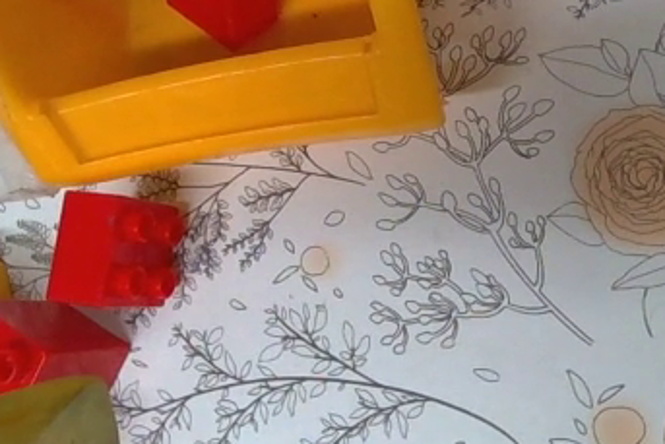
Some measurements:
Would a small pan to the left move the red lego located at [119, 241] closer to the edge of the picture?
no
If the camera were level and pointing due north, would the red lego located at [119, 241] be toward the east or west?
west
